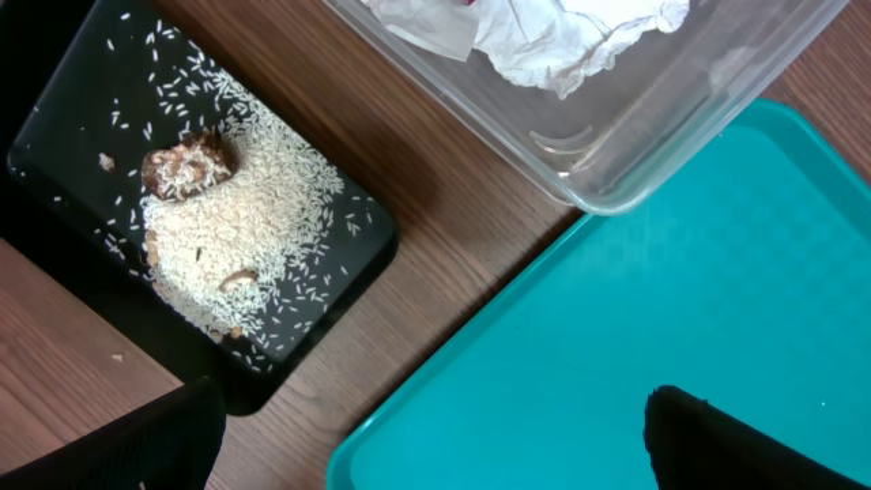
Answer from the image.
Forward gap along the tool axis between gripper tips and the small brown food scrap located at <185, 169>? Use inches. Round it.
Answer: 8 inches.
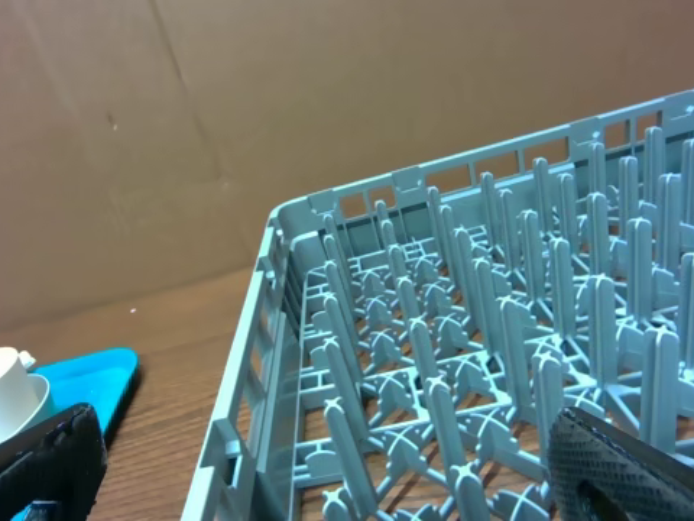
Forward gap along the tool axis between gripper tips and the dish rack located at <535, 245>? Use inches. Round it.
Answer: 11 inches.
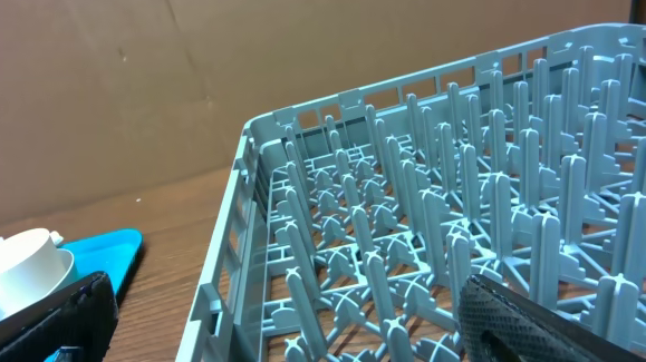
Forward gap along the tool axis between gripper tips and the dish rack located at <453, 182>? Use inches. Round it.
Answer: 11 inches.
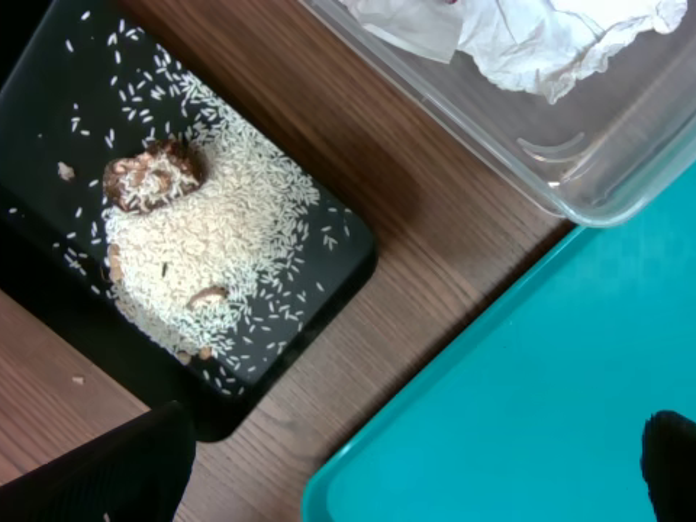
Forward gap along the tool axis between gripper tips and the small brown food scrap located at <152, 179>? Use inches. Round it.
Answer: 8 inches.
